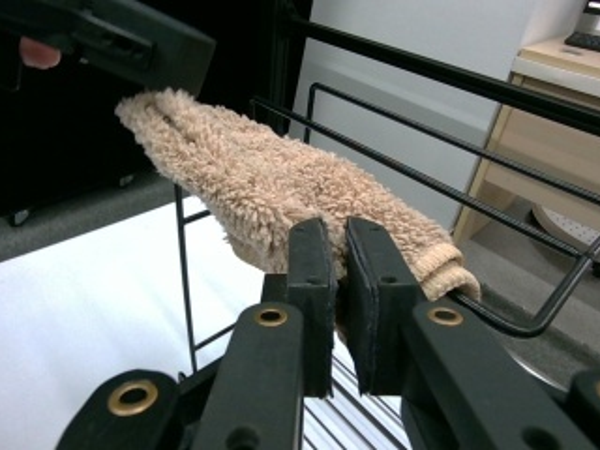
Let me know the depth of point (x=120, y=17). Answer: 147 millimetres
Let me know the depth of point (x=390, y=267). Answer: 81 millimetres
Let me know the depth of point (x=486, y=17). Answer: 1127 millimetres
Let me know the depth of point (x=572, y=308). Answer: 1338 millimetres
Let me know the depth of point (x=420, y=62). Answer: 1018 millimetres
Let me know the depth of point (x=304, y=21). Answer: 1259 millimetres
